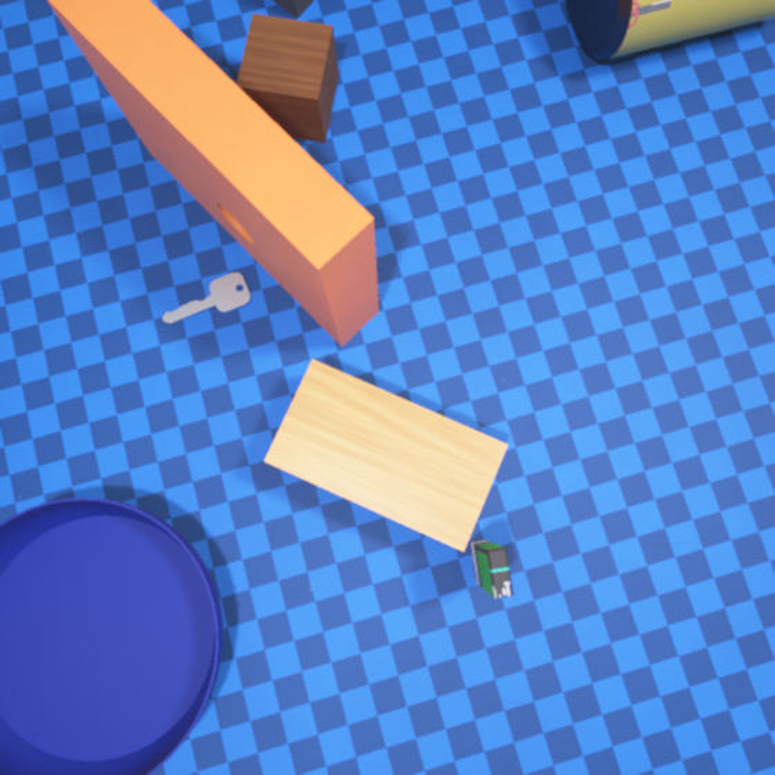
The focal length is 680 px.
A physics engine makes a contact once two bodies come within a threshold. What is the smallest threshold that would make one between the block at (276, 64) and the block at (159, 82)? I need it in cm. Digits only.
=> 2
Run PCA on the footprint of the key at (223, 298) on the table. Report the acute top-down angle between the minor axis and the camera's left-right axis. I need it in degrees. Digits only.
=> 68
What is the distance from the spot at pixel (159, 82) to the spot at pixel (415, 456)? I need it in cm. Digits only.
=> 18
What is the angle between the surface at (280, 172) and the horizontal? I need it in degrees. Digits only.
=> 0
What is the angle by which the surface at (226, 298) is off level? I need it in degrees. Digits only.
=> 0
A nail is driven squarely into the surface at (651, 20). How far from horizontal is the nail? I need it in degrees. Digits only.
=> 16
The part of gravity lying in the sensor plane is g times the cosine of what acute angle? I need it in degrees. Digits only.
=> 80
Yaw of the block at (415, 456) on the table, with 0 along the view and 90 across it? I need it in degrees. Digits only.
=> 65
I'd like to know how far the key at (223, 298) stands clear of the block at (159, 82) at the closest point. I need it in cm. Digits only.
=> 1
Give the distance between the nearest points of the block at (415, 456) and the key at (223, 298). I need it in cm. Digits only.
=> 5
